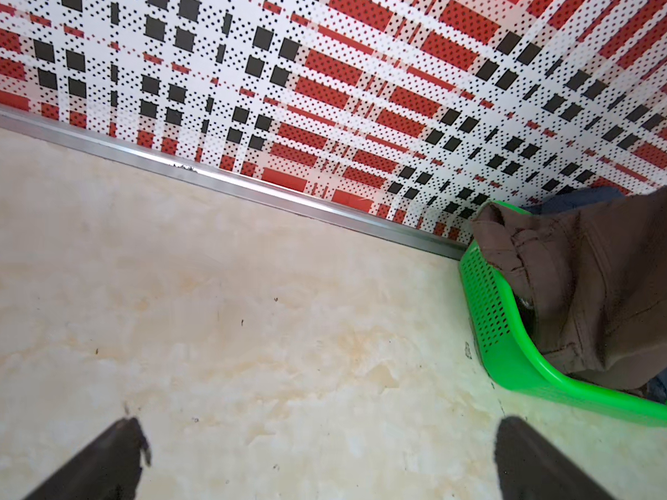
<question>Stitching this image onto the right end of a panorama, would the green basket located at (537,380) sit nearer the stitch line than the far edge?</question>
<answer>no</answer>
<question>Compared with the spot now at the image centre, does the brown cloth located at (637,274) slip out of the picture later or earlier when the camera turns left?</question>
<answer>earlier</answer>
